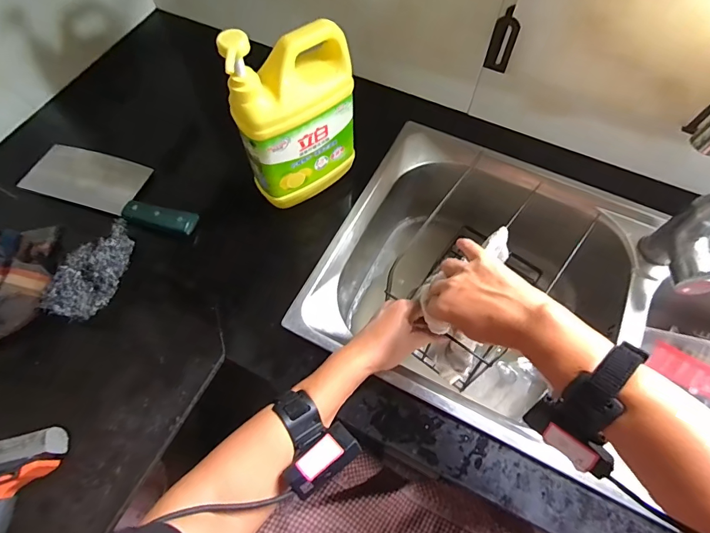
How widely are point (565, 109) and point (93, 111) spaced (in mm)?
855

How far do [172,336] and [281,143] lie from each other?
27.5 cm

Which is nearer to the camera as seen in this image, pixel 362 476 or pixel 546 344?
pixel 546 344

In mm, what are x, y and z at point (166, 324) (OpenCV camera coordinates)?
(-239, 73, 515)

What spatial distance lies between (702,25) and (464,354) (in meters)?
0.427

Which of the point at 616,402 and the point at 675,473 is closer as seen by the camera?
the point at 675,473

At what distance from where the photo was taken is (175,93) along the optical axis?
3.085ft

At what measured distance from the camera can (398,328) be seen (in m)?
0.465

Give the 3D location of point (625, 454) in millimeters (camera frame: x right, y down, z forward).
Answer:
(192, 134, 289)

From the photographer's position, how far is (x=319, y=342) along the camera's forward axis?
0.500 meters

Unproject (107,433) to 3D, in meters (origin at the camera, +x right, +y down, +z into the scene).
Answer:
(-0.281, 0.190, 0.461)

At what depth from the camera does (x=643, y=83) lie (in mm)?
483

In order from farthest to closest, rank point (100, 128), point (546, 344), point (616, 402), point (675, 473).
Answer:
point (100, 128) > point (546, 344) > point (616, 402) > point (675, 473)

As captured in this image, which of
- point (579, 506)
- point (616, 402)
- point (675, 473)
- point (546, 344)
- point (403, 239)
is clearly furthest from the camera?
point (403, 239)

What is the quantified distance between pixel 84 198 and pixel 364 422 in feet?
1.702

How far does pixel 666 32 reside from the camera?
0.432 metres

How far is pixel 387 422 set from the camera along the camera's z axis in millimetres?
471

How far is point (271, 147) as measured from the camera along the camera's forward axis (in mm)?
476

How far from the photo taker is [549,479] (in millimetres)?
440

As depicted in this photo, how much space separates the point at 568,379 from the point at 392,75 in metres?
0.519

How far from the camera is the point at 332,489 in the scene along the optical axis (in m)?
0.581

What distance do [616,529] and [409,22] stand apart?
0.673m

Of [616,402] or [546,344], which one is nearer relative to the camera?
[616,402]
